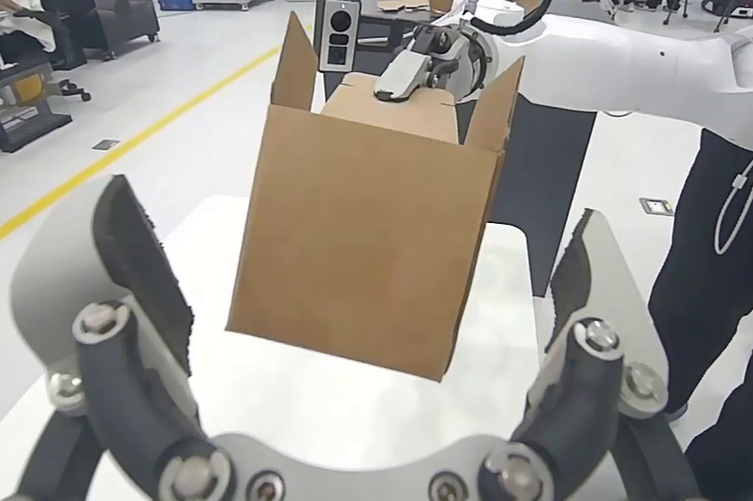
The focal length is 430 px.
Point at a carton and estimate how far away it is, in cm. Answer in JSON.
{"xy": [365, 235], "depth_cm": 14.2}
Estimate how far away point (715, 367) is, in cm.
122.2
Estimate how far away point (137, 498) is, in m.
0.405
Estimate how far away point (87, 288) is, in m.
0.075
